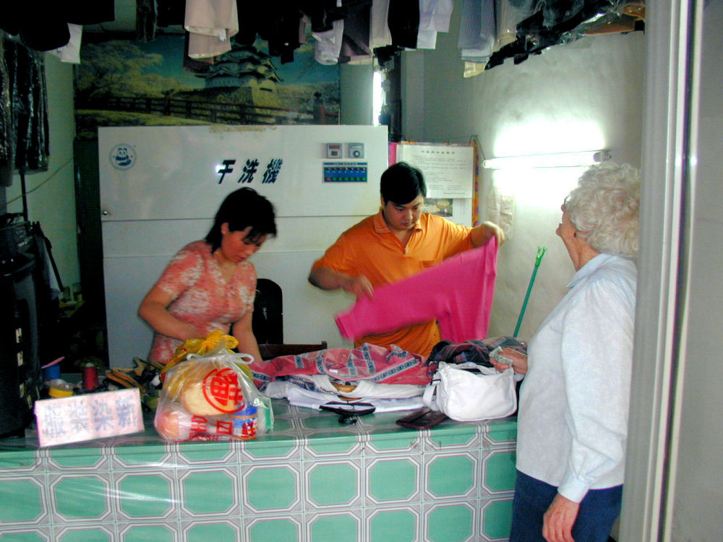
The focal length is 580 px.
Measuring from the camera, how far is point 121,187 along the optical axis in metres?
4.09

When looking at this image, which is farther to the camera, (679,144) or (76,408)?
(76,408)

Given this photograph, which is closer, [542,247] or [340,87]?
[542,247]

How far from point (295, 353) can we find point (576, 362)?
6.10 feet

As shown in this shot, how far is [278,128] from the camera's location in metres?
4.19

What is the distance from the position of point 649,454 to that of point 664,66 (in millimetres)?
714

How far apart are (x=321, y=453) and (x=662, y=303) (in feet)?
3.53

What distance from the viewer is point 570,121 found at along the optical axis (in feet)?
10.3

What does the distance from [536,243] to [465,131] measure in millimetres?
1511

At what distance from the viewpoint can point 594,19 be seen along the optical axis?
207 centimetres

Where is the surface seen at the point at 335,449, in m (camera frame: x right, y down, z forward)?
(-0.08, 0.54, 1.76)

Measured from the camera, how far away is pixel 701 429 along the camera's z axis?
3.50 feet

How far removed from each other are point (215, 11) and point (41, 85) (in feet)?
5.32

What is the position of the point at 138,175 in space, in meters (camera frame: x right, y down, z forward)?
(-1.57, -0.67, 4.09)

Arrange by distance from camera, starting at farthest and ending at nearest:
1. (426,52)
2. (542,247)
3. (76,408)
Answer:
(426,52) > (542,247) > (76,408)

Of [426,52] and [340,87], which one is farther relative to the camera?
[340,87]

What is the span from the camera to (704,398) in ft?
3.49

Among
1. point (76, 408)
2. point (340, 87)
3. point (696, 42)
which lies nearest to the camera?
point (696, 42)

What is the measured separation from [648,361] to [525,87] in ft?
9.68

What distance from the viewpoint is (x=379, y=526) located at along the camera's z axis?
1.83 meters

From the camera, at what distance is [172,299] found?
2361 mm

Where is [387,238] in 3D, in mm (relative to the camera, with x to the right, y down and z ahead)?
(134, -171, 3035)

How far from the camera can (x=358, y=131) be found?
13.9 feet
